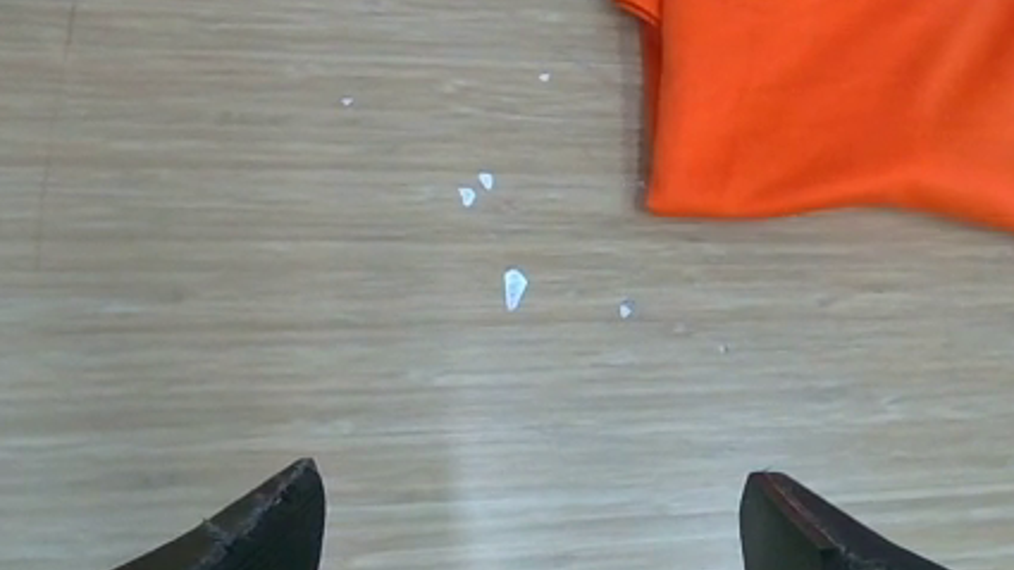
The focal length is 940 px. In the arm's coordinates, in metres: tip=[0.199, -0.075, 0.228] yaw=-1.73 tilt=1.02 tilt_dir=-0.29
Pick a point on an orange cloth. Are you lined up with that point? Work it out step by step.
Orange cloth: at (883, 25)
Where the gripper would land, going straight down: (427, 492)
Gap right in the picture ≈ 0.188 m
Gap up in the picture ≈ 0.198 m
Picture right, in the arm's axes = (cos(yaw), sin(yaw)) = (cos(-1.73), sin(-1.73)) = (-0.159, -0.987)
Picture up, in the arm's axes = (-sin(yaw), cos(yaw)) = (0.987, -0.159)
Move = gap right × picture right + gap up × picture up = 0.188 × (-0.159, -0.987) + 0.198 × (0.987, -0.159) = (0.166, -0.217) m
Target = tip + move = (0.199, -0.075) + (0.166, -0.217) = (0.365, -0.292) m
Distance to move = √(0.166² + (-0.217)²) = 0.273 m
Lined up (within 0.02 m)? 0.273 ≥ 0.02, so no
